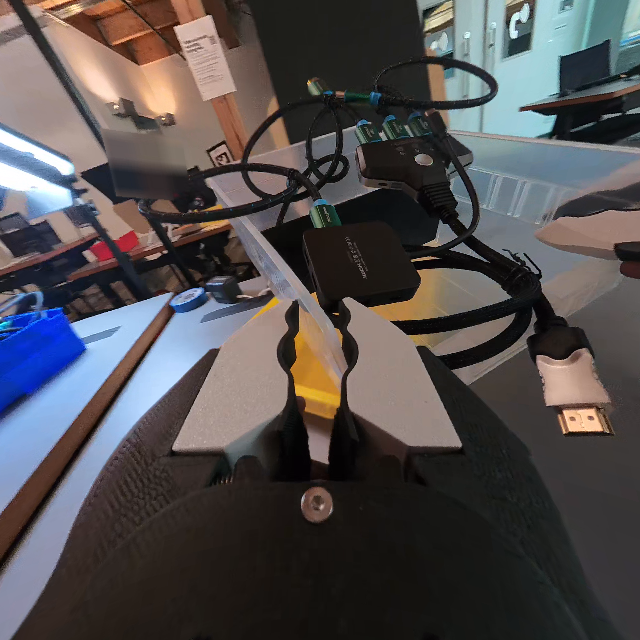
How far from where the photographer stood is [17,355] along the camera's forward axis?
503 millimetres

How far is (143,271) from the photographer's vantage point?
198.8 centimetres

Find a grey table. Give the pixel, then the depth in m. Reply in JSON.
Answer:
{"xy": [104, 381], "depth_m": 0.481}

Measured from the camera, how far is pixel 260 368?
0.279 ft

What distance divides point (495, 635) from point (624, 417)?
340 millimetres

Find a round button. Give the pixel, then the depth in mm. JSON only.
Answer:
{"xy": [425, 160], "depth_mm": 213}

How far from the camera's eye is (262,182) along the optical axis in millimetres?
308

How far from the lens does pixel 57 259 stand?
6.442ft

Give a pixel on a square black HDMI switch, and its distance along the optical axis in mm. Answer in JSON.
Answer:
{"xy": [360, 263], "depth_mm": 159}

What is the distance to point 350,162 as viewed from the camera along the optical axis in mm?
328

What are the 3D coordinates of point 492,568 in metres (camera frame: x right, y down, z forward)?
(0.027, 0.039, 0.042)

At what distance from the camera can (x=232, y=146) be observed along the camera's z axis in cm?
239.5

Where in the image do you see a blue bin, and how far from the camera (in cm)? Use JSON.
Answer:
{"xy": [31, 346], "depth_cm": 52.1}

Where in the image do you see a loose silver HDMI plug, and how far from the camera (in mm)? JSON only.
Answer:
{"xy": [571, 388], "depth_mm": 110}

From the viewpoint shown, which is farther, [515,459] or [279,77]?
[279,77]

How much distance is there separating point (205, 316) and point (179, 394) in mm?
648

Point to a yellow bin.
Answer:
(311, 388)

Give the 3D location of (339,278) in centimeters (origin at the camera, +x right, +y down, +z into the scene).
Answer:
(1.1, -2.4, 15.3)

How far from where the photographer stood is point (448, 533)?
4.6 centimetres

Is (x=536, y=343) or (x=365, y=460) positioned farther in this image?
(x=536, y=343)

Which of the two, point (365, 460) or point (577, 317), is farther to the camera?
point (577, 317)

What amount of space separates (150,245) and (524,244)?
7.127 feet

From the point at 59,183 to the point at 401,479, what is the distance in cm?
83.9
